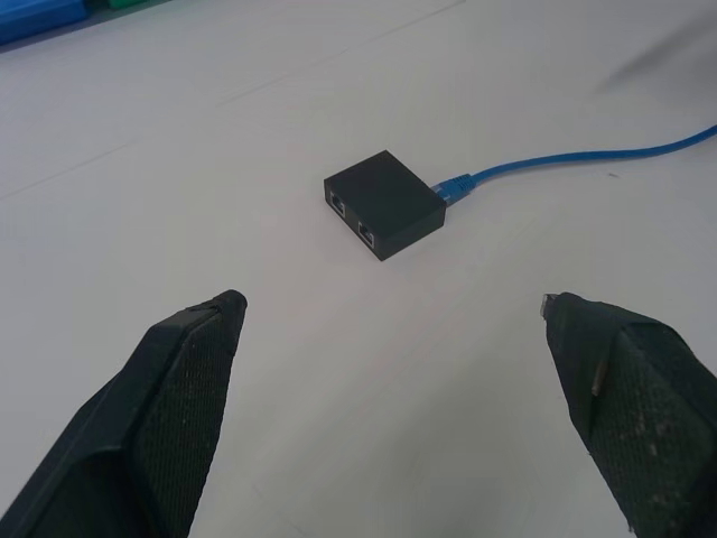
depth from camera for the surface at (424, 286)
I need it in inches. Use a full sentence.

Seen from the camera, the surface at (424, 286) lies at a depth of 9.4 in.

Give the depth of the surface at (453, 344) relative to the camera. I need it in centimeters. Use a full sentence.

The estimated depth of the surface at (453, 344) from the camera is 20.9 cm.

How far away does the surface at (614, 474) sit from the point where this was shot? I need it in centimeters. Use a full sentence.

Relative to the camera, the surface at (614, 474) sits at a depth of 7.4 cm.

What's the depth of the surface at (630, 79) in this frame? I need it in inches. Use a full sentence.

Seen from the camera, the surface at (630, 79) lies at a depth of 13.7 in.

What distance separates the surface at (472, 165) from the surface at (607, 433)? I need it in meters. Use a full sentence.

Taking depth into account, the surface at (472, 165) and the surface at (607, 433) are 0.236 m apart.

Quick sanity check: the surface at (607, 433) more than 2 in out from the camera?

yes

